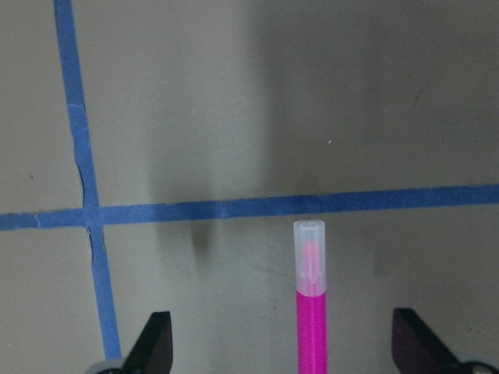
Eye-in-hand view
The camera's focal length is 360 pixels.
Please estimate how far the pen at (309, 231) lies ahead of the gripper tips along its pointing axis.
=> 0.024 m.
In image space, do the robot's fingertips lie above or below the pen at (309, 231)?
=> Below.
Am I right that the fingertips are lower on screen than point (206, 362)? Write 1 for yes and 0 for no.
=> 0.
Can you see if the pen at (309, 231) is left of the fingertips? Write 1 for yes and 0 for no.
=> 0
